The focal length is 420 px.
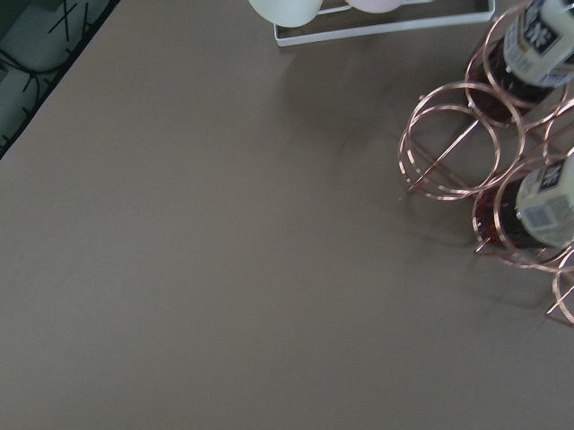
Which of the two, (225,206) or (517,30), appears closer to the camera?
(517,30)

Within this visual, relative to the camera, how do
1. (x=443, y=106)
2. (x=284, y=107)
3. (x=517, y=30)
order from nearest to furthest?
(x=517, y=30) → (x=443, y=106) → (x=284, y=107)

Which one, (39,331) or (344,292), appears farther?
(39,331)

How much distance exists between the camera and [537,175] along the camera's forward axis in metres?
0.314

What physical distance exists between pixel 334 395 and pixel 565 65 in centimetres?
36.7

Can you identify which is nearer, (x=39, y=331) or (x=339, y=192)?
(x=339, y=192)

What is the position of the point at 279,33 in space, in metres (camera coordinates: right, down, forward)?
(-0.009, -0.207, 0.470)

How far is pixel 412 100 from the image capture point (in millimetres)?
445

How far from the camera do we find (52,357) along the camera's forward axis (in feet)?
1.622

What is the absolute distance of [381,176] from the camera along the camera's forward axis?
0.445m

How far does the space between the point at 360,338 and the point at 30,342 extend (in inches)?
15.47

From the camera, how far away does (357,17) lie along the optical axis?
455mm

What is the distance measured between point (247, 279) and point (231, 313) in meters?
0.042

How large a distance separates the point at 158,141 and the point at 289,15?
0.701 ft

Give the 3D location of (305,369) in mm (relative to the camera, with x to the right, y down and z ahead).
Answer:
(19, 163, 446)

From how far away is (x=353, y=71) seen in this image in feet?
1.500

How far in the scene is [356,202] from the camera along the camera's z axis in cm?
44.8

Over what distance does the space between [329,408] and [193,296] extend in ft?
0.627

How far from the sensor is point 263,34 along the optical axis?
0.476m

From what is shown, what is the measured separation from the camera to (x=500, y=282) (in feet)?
1.378

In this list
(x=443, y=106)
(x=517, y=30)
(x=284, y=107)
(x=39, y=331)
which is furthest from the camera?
(x=39, y=331)

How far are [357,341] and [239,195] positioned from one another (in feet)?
0.666

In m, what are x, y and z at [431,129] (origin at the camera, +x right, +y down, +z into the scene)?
(0.152, -0.093, 0.440)
